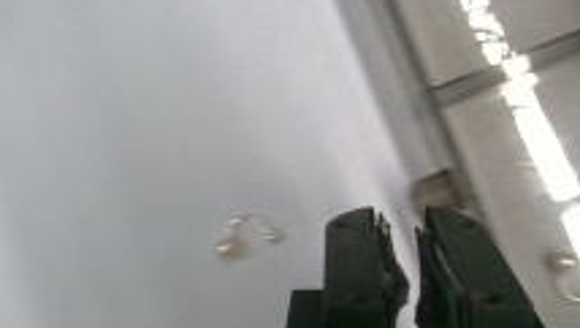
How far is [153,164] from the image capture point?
0.548 ft

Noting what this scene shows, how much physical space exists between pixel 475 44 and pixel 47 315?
0.138m

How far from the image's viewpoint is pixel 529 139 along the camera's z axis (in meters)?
0.151

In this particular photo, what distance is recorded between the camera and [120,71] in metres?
0.173

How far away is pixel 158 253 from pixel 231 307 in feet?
0.082

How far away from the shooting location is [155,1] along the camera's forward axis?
0.576ft

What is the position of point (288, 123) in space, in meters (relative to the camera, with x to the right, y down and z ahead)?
(0.000, -0.011, 0.163)

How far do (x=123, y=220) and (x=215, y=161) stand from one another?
0.099ft

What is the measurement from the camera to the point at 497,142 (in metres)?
0.152

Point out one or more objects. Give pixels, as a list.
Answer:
- small ring [242, 234]

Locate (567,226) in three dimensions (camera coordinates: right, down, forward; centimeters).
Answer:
(7.2, 1.6, 14.6)

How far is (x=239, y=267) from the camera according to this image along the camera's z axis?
0.519 feet

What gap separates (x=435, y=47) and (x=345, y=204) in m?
0.049

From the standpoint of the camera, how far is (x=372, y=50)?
0.536 ft

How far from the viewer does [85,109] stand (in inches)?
6.82
